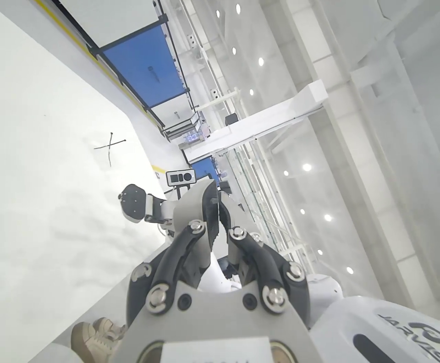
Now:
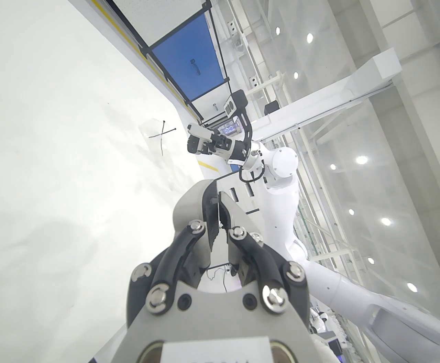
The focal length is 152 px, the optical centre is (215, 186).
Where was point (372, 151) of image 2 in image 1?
[313, 160]
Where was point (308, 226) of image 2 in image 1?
[270, 226]
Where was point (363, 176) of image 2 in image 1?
[308, 180]
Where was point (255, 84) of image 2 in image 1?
[216, 96]
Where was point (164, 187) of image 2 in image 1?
[110, 200]
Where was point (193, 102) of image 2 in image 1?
[152, 108]
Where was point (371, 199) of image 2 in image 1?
[315, 199]
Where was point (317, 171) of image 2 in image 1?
[273, 177]
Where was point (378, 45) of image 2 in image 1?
[311, 75]
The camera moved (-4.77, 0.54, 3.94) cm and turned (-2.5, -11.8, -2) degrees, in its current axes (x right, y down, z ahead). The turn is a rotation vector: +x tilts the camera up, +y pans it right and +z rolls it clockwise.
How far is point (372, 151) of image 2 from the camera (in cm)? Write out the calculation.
Same point in image 1: (313, 160)
Lens distortion: small
With the camera's turn undone = (313, 160) rotated by (2.5, 11.8, 2) degrees = (367, 152)
Shift in x = 367 - 372 = -5 px, too small to triangulate
Depth by eye ≈ 292.3 cm
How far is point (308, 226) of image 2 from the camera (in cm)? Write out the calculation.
Same point in image 1: (270, 226)
Lens distortion: small
With the camera's turn undone = (270, 226) rotated by (2.5, 11.8, 2) degrees = (306, 225)
Shift in x = 306 - 308 = -2 px, too small to triangulate
Depth by eye ≈ 438.5 cm
